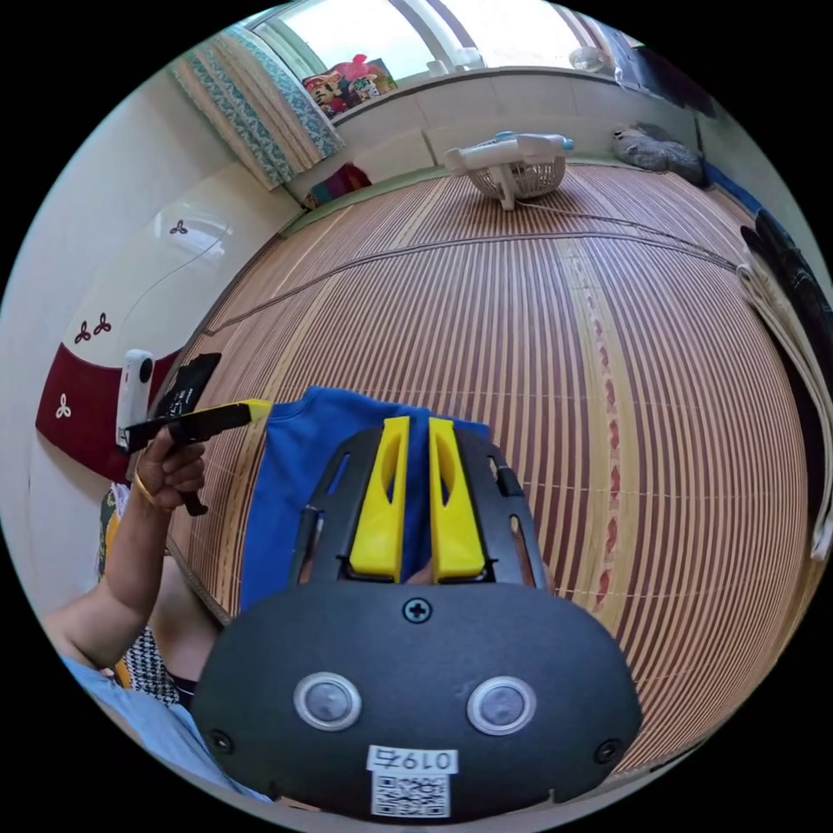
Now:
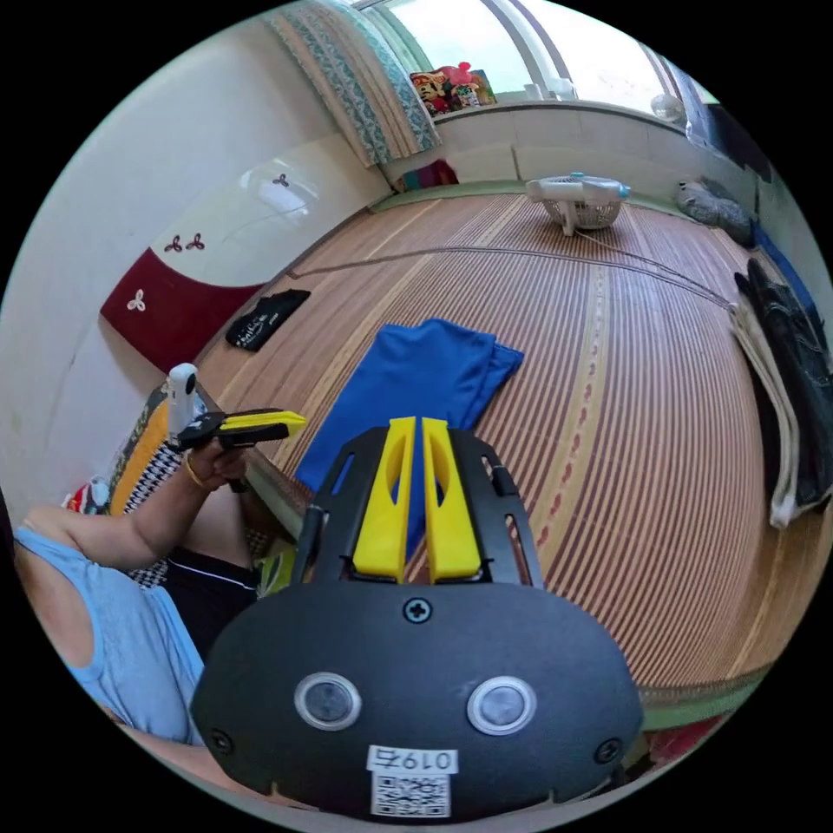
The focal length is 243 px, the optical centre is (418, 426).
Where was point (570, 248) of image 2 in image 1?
[517, 224]
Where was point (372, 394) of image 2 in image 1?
[278, 527]
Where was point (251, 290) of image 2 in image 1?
[169, 361]
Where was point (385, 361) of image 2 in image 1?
[284, 467]
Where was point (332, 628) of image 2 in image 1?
on the gripper
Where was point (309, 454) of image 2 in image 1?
[237, 604]
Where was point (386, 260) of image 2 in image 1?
[293, 293]
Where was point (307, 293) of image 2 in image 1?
[218, 355]
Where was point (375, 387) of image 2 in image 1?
[278, 515]
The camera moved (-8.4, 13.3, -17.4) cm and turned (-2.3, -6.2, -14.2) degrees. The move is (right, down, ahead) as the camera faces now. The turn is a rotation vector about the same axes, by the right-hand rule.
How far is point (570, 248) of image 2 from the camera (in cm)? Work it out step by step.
In image 1: (517, 224)
Lens distortion: too large to triangulate
Depth by eye ≈ 52.9 cm
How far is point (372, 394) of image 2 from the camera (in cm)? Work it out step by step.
In image 1: (278, 527)
Lens distortion: too large to triangulate
Depth by eye ≈ 45.8 cm
